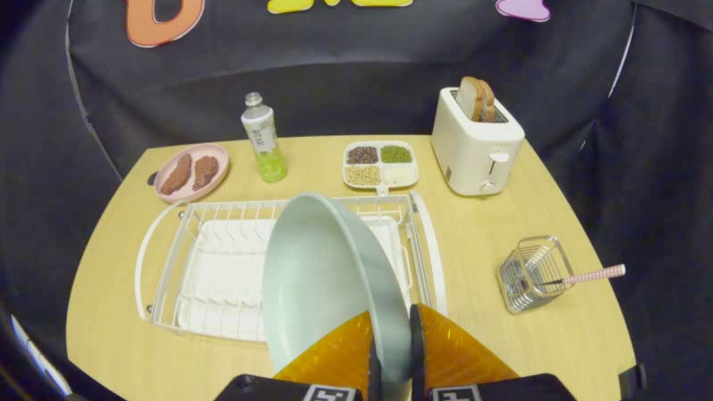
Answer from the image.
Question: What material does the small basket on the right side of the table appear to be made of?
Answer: The small basket appears to be made of metal wire.

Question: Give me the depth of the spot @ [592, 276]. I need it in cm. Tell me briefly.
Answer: About 27.2 centimetres.

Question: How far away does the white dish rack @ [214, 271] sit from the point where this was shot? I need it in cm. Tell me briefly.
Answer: I'd say 46.3 centimetres.

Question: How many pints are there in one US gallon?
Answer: Eight pints

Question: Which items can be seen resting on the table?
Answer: Rack, toaster, bottle, divided tray, pink plate, wire basket

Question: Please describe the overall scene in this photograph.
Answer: A gripper with orange fingers holds a pale, round dish above a light wooden table. A white rack, a toaster with bread, a bottle, a divided tray of small foods, a pink plate and a wire basket are arranged on the table. Dark fabric hangs behind it, with parts of colourful shapes visible at the top.

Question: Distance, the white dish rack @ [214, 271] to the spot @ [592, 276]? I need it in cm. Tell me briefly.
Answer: Around 60.1 centimetres, point to point.

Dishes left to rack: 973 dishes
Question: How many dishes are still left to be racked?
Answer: There are 973 dishes left to be racked.

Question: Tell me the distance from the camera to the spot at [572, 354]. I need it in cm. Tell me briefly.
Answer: 30.3 centimetres or so.

